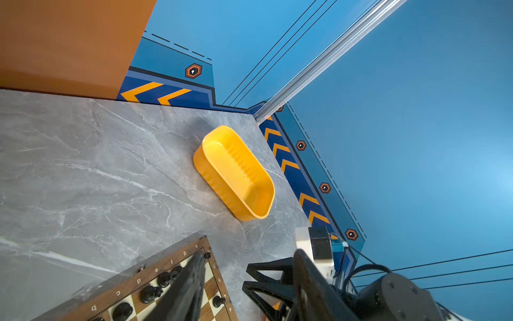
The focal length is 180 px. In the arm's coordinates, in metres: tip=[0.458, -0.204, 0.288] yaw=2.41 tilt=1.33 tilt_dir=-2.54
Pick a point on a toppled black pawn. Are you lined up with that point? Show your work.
Toppled black pawn: pixel (123, 310)
Spot straight below the gripper: (109, 310)
Error right in the picture ≈ 0.014 m
Error up in the picture ≈ 0.001 m
Picture right, in the arm's axes = (cos(yaw), sin(yaw)) = (cos(2.41), sin(2.41)) = (-0.744, 0.668)
Picture up, in the arm's axes = (-sin(yaw), cos(yaw)) = (-0.668, -0.744)
Move = error right × picture right + error up × picture up = 0.014 × (-0.744, 0.668) + 0.001 × (-0.668, -0.744) = (-0.011, 0.009) m
New position = tip + move = (0.458, -0.204) + (-0.011, 0.009) = (0.447, -0.195) m
Distance to move = √((-0.011)² + 0.009²) = 0.014 m
Lined up (within 0.02 m)? 0.014 < 0.02, so yes
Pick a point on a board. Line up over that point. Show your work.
Board: pixel (121, 293)
Spot straight below the gripper: (109, 310)
Error right in the picture ≈ 0.007 m
Error up in the picture ≈ 0.017 m
Picture right, in the arm's axes = (cos(yaw), sin(yaw)) = (cos(2.41), sin(2.41)) = (-0.744, 0.668)
Picture up, in the arm's axes = (-sin(yaw), cos(yaw)) = (-0.668, -0.744)
Move = error right × picture right + error up × picture up = 0.007 × (-0.744, 0.668) + 0.017 × (-0.668, -0.744) = (-0.017, -0.008) m
New position = tip + move = (0.458, -0.204) + (-0.017, -0.008) = (0.441, -0.212) m
Distance to move = √((-0.017)² + (-0.008)²) = 0.019 m
Lined up already (within 0.02 m)? 0.019 < 0.02, so yes
